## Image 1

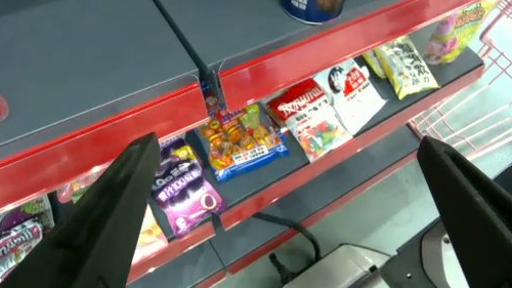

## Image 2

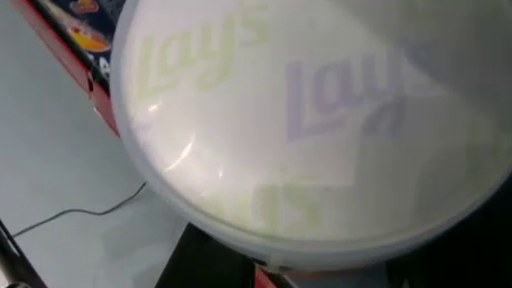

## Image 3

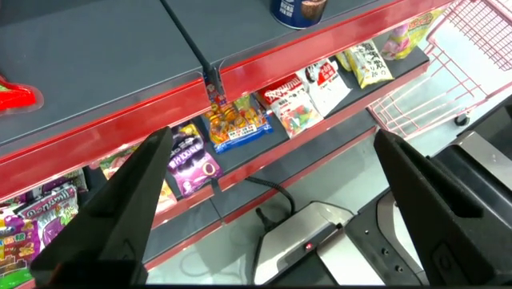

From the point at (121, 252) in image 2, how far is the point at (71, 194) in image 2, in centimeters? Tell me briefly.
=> Approximately 29.5 cm.
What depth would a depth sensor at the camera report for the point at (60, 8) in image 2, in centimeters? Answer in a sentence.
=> It's 19.2 cm away.
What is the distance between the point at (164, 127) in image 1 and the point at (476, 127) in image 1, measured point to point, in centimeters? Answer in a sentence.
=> My estimate is 156.7 cm.
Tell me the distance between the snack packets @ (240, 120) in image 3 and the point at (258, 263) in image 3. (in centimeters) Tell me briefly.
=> About 50.7 cm apart.
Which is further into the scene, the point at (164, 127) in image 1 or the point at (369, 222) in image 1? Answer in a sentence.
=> My answer is the point at (369, 222) in image 1.
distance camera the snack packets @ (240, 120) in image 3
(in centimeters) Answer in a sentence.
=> I'd say 68.9 cm.
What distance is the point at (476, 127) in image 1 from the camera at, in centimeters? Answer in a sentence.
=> That's 145.0 cm.
